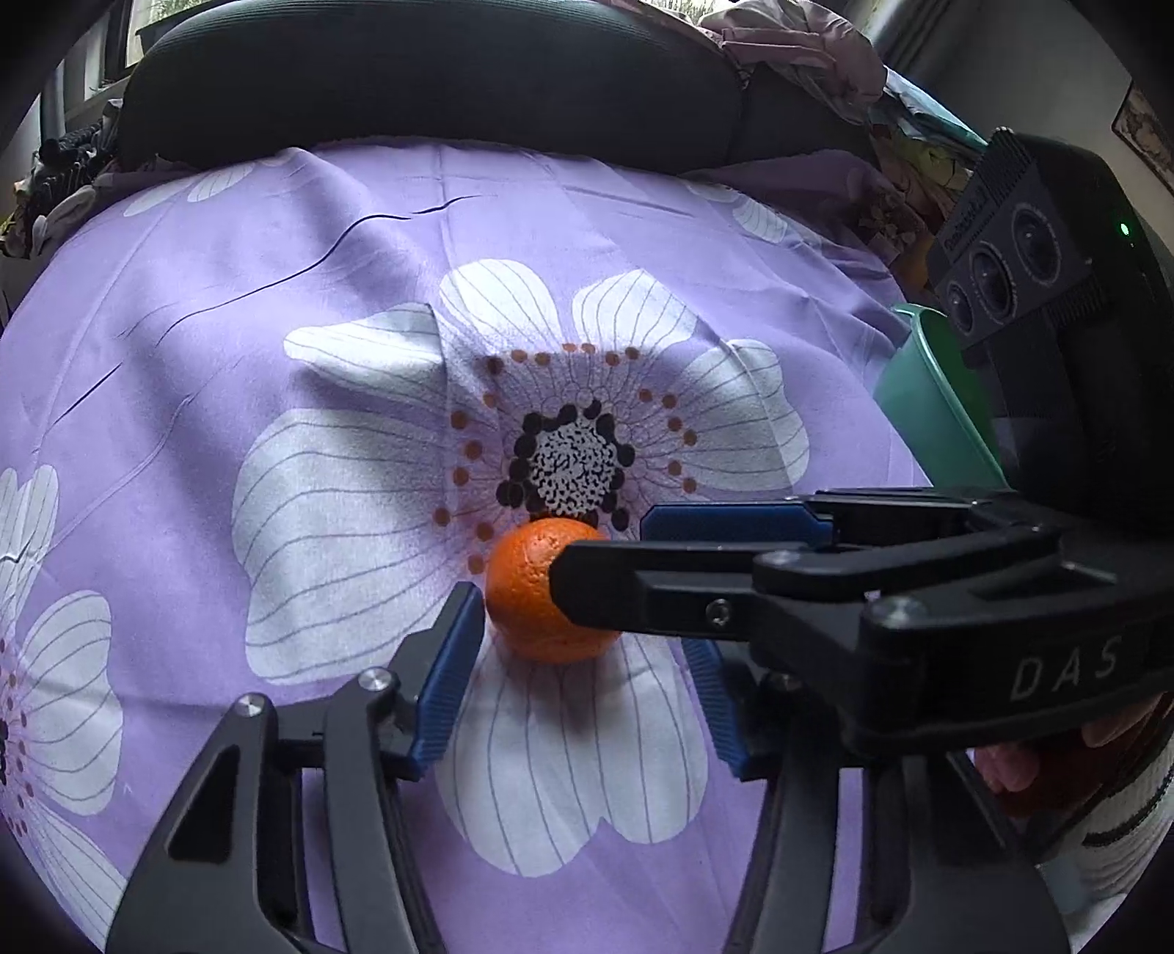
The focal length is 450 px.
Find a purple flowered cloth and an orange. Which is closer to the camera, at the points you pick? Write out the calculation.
Purple flowered cloth: at (293, 293), depth ≈ 17.2 cm
Orange: at (535, 601), depth ≈ 11.1 cm
Depths: 11.1 < 17.2
Answer: orange
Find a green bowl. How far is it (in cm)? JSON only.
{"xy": [932, 396], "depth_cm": 18.7}
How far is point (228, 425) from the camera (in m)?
0.110
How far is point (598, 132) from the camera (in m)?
0.382
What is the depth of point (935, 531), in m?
0.099
